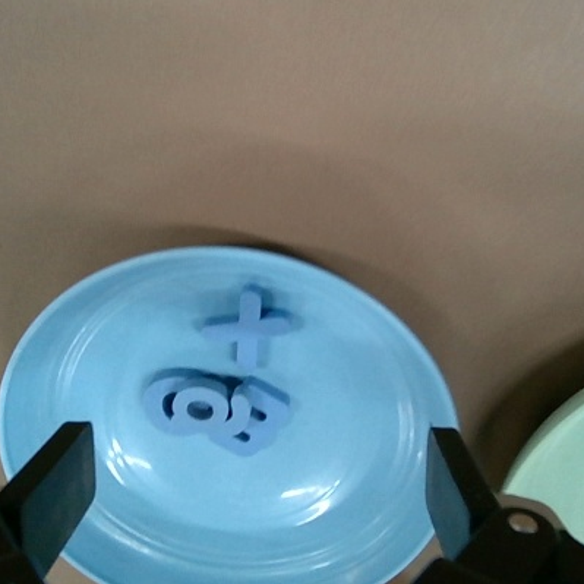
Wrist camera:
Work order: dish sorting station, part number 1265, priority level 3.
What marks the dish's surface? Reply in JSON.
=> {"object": "dish", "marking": "shiny light reflections on a plain, smooth surface"}
Left or right of the claw is the blue plate at pixel column 119, row 366?
=> Left.
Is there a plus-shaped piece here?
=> Yes, there is one.
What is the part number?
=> The part number is 1265.
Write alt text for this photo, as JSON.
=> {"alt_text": "Small blue foam-like shapes resting on a glossy round dish between two dark gripper fingers, with a pale green item at the right edge."}
